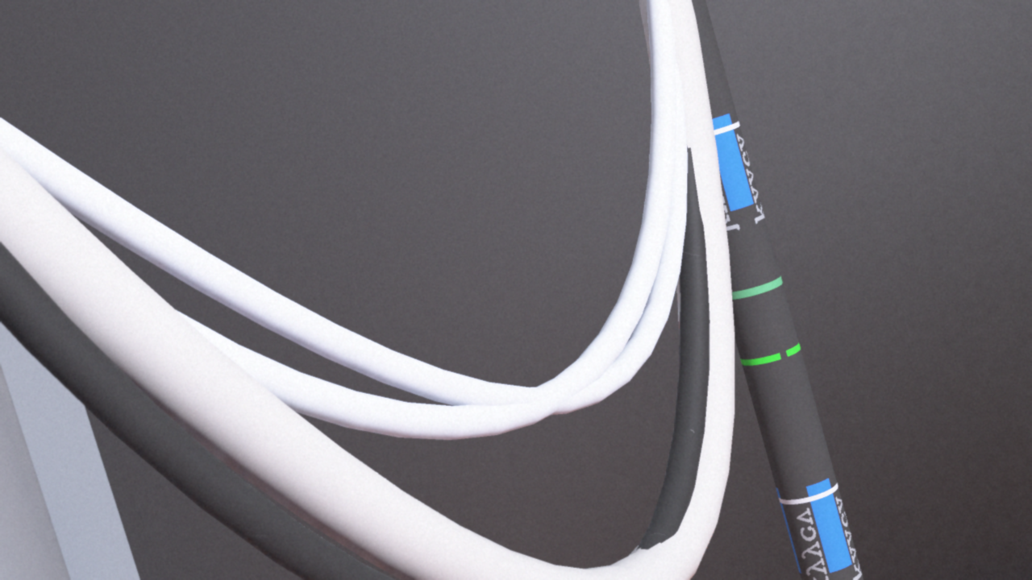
How far is pixel (248,76) away from pixel (76,272)? In cm, please. -> Roughly 66.8 cm.
does pixel (453,478) sit closer to the lens than pixel (22,332) does
Return a boolean. -> False
How far is pixel (760,81) from me, looking through this camera? In cm, please. -> Roughly 92.7 cm.
Which sits in front relative to the camera, pixel (76,272) or pixel (661,263)? -> Pixel (76,272).
